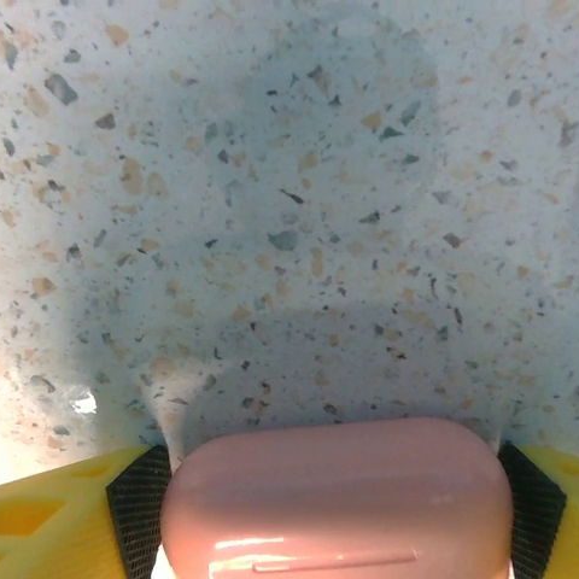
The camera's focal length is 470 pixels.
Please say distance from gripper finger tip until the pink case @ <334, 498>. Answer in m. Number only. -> 0.021
